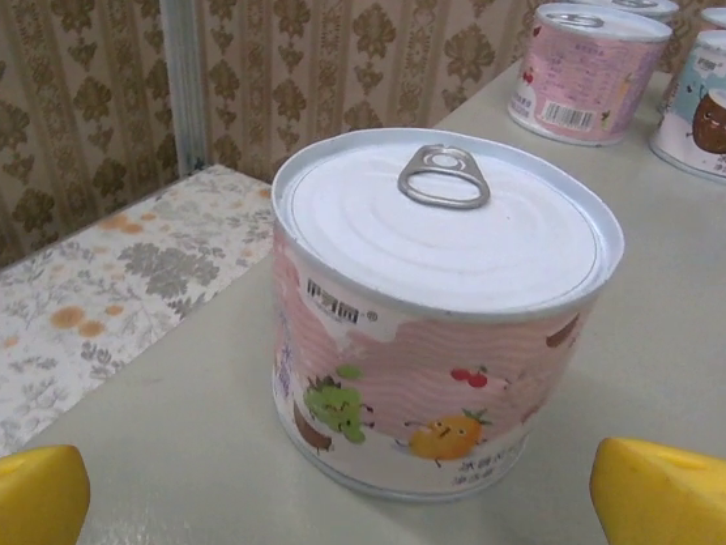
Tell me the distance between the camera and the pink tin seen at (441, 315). Seen from the camera, the pink tin lies at a depth of 85 mm.
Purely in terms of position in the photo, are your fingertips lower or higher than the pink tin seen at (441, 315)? The fingertips are lower in the photo.
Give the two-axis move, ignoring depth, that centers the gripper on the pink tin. For a straight-on approach to the pink tin, shift the end effector 17 mm to the right and 29 mm up.
